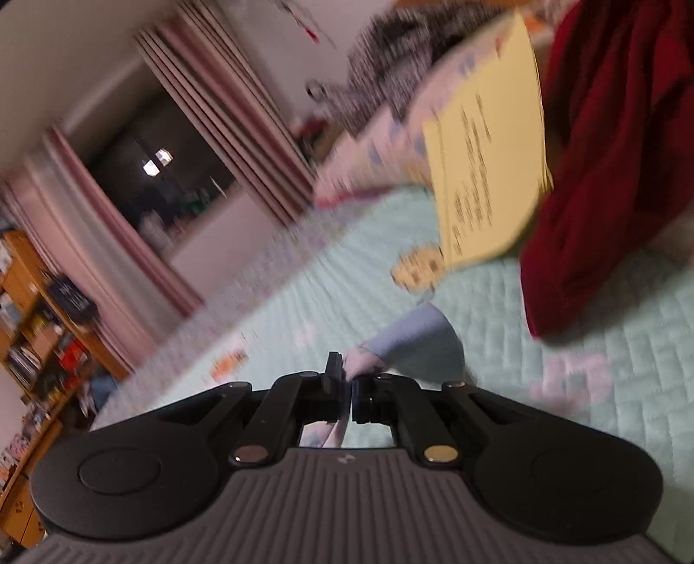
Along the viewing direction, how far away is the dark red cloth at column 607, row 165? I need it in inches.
About 5.2in.
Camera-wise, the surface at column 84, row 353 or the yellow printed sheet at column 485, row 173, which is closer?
I'd say the yellow printed sheet at column 485, row 173.
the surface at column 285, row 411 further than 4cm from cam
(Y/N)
Y
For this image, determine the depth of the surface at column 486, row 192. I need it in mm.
It's roughly 310mm from the lens.
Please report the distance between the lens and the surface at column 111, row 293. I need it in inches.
The surface at column 111, row 293 sits about 78.8in away.
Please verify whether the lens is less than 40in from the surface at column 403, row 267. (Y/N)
Y
